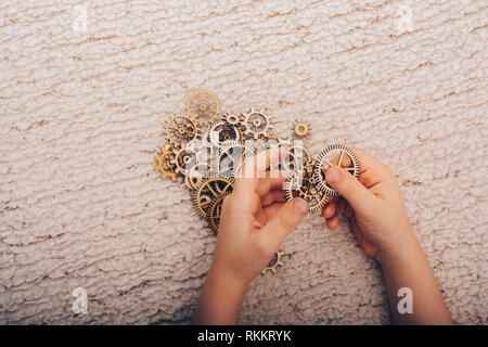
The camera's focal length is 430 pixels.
[INFO] the silver metal gear at <306, 188> long side: 3.4 centimeters
[INFO] the brass gear at <329, 162> est. width: 3.5 centimeters
[INFO] the silver metal gear at <306, 188> camera distance: 31.3 centimeters
